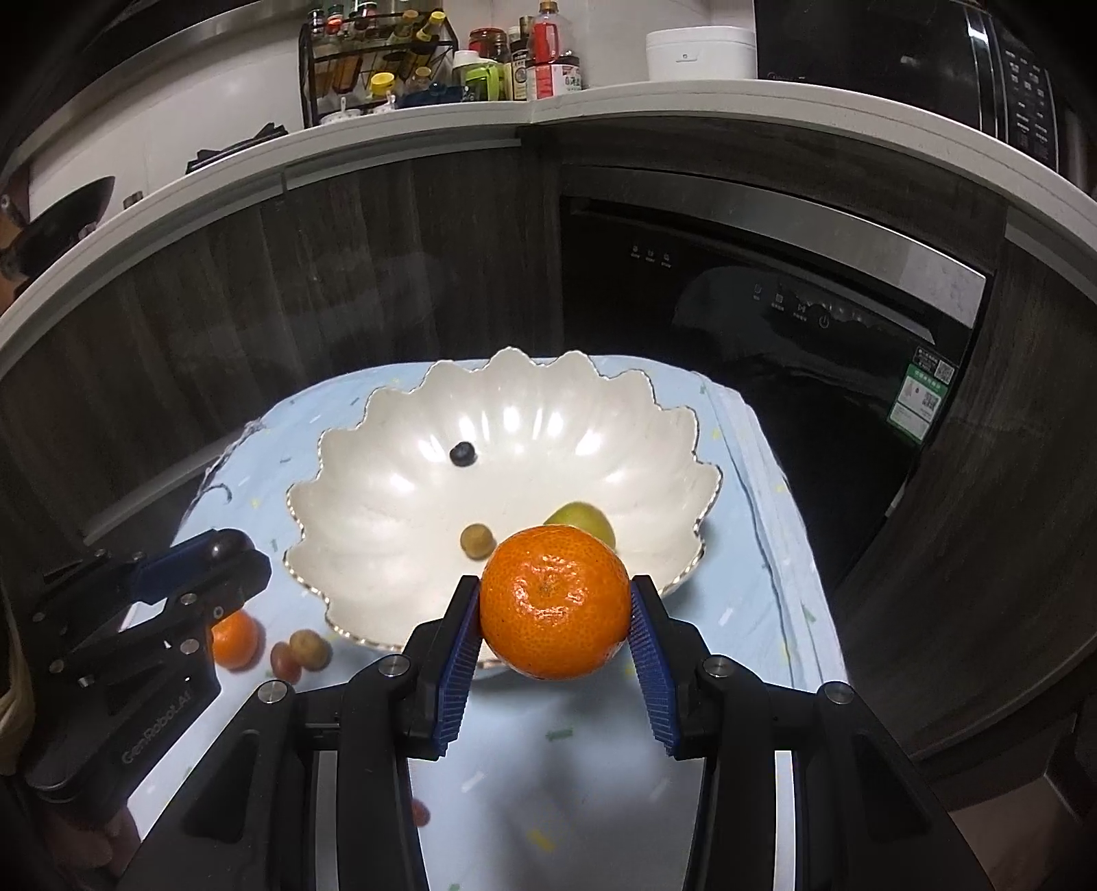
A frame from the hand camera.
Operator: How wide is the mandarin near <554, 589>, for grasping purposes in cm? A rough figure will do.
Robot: Roughly 4 centimetres.
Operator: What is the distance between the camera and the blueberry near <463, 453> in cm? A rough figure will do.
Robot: Roughly 35 centimetres.
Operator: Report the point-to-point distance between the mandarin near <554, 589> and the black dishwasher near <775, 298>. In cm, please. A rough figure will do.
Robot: Roughly 41 centimetres.
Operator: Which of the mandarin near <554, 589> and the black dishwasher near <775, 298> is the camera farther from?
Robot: The black dishwasher.
